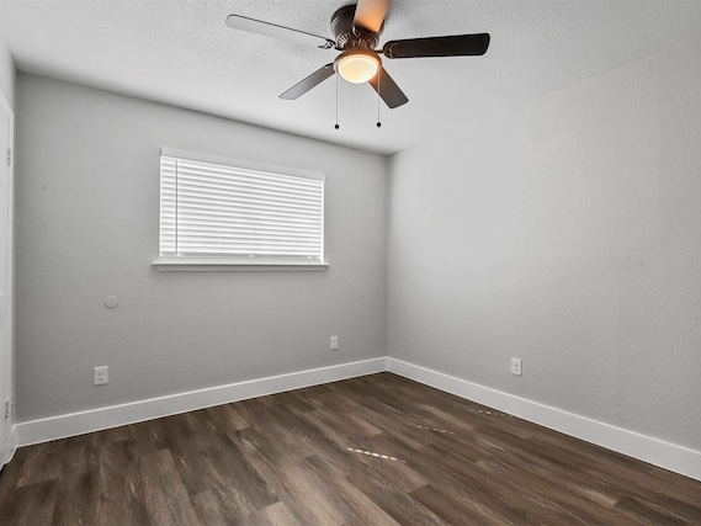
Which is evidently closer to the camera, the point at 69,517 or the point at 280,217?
the point at 69,517

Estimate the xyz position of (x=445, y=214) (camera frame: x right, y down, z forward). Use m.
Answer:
(0.88, -0.45, 3.48)

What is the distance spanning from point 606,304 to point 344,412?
77.5 inches

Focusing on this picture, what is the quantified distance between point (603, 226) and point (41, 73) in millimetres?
3731

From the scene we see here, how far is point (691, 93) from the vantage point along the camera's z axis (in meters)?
2.06

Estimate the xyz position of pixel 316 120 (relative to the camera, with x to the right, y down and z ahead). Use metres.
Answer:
(-0.29, -1.19, 3.11)

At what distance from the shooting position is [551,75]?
7.97 feet

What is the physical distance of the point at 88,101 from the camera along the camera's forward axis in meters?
2.53

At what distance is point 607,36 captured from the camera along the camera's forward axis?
79.8 inches

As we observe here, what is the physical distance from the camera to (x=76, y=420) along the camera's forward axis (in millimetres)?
2464

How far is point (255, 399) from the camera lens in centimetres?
315

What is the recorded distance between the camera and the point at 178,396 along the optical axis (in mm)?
2851

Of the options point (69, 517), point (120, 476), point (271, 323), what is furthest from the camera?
point (271, 323)

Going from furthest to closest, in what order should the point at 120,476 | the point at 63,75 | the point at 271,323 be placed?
the point at 271,323, the point at 63,75, the point at 120,476

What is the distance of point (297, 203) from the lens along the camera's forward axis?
11.5ft

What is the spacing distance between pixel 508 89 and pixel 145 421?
349cm

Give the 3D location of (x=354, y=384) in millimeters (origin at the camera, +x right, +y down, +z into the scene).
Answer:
(33, 1170, 3579)

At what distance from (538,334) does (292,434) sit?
6.23 feet

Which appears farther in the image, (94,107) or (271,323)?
(271,323)

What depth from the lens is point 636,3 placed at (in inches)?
70.4

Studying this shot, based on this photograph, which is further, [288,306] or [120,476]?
[288,306]

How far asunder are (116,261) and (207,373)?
3.62ft

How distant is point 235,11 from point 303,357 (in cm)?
271
